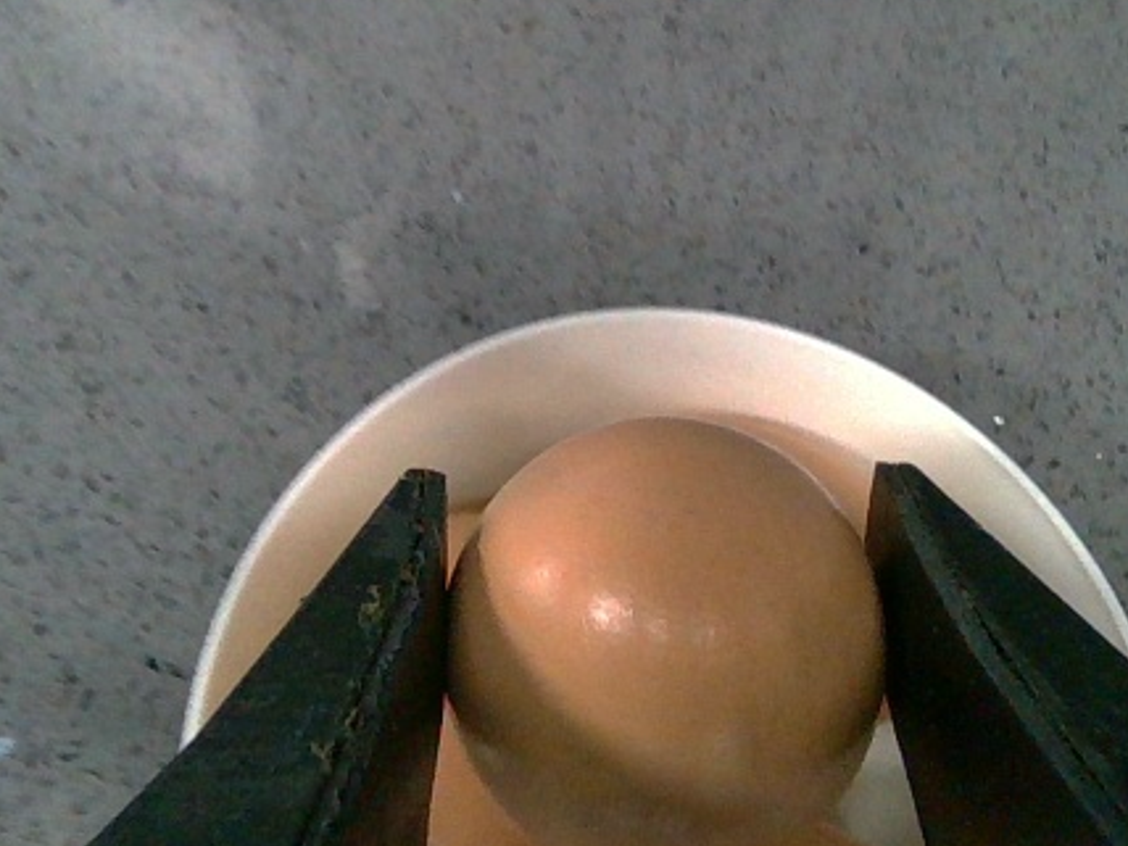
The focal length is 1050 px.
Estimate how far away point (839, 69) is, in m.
0.254
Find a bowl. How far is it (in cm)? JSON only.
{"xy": [473, 415], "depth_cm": 15.3}
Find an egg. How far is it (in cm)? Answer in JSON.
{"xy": [665, 670], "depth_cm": 8.3}
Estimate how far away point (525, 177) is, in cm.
23.7
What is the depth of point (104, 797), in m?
0.167
